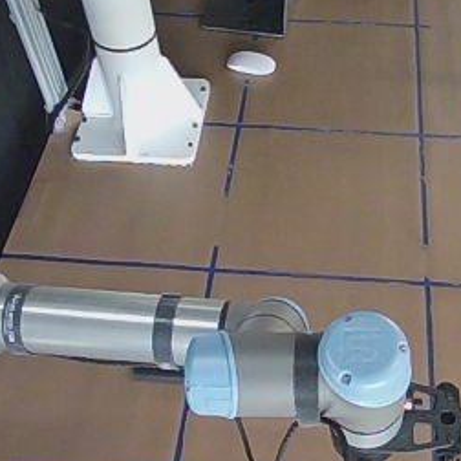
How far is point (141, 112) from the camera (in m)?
1.40
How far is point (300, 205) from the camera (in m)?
1.35
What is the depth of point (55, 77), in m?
1.39
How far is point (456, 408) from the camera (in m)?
0.68
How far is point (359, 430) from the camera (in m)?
0.62
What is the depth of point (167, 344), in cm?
70.3
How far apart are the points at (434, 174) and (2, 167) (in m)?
0.93
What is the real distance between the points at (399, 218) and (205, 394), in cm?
83.7
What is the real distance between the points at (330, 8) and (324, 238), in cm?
77.1
